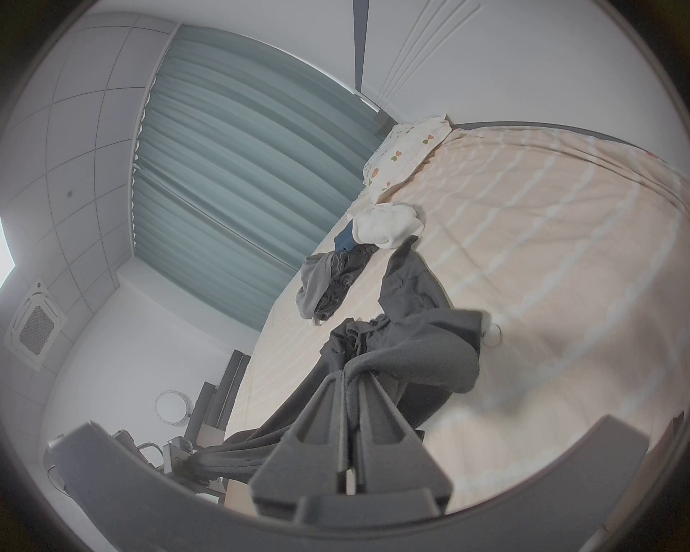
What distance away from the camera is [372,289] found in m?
0.462

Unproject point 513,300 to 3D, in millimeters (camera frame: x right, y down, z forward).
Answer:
(197, 28, 171)

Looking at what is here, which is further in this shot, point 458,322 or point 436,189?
point 436,189

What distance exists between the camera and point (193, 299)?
2.531 meters

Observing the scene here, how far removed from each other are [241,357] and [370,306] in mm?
2985

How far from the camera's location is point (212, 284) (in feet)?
7.806

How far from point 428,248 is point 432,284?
102 mm

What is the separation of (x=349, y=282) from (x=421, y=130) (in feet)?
1.993

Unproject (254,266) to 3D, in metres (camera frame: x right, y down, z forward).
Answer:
(-1.094, -0.116, 2.136)

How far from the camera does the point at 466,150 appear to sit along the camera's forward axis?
15.45 inches

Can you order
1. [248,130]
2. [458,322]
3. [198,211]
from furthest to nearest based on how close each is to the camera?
[198,211] > [248,130] > [458,322]

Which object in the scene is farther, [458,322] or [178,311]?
[178,311]

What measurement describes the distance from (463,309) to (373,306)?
0.220m

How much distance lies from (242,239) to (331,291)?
5.795 ft

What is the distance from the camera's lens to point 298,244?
1925mm

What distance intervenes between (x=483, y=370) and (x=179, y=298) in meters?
3.575

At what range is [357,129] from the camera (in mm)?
1238

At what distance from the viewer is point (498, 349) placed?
0.159 meters

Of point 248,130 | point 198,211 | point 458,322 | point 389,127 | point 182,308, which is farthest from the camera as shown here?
point 182,308

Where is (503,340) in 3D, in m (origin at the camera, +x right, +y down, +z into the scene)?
(0.174, 0.070, 0.159)

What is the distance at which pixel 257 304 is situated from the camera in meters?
2.575

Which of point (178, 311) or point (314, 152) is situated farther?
point (178, 311)

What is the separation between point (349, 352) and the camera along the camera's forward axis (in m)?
0.349
